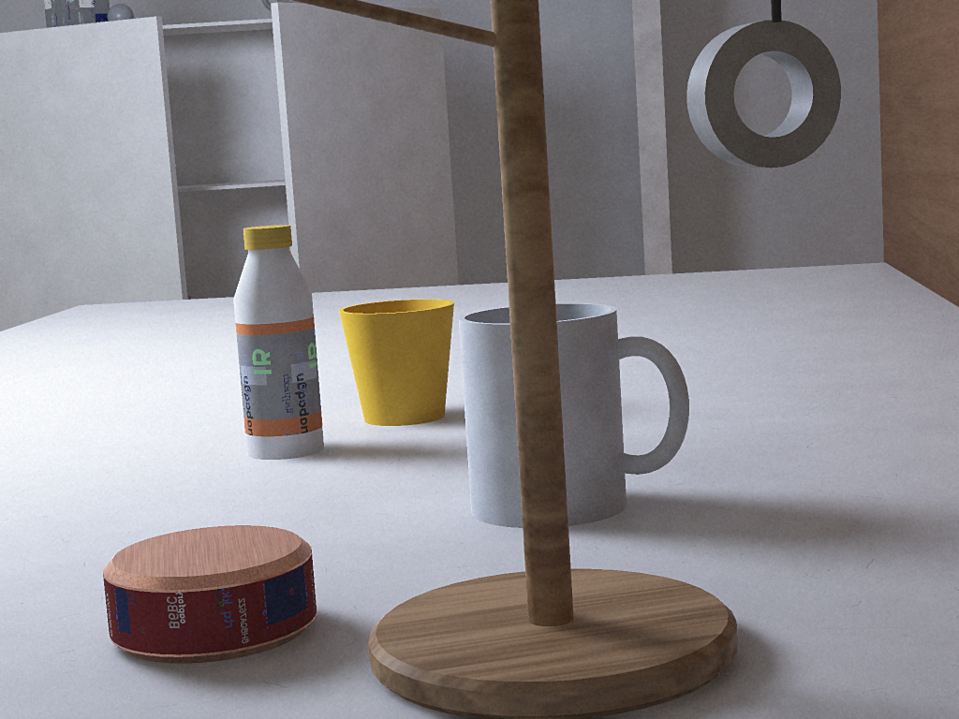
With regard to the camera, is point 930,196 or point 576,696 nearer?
point 576,696

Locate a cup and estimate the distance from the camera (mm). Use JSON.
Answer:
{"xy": [400, 359], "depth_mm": 1058}

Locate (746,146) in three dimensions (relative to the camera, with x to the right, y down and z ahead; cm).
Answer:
(10.1, -8.0, 58.5)

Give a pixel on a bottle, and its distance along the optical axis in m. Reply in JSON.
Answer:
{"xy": [276, 350], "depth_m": 0.975}

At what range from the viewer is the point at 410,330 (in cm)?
105.3

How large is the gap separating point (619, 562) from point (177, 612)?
21.0cm

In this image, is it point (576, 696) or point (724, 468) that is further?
point (724, 468)

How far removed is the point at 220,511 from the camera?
2.807 feet

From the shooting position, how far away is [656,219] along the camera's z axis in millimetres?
3086

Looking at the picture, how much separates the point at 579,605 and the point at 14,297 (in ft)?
6.82

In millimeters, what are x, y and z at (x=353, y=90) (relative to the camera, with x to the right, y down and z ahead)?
(-191, -407, 2354)

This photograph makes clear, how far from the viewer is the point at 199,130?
2.68 m

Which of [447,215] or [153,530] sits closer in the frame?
[153,530]

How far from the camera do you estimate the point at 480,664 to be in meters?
0.55

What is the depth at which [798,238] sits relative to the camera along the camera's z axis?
3465 mm

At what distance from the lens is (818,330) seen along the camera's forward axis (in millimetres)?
1395

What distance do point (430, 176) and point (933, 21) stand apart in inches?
43.06

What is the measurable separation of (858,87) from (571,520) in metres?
2.84

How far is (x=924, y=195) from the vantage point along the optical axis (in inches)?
64.81
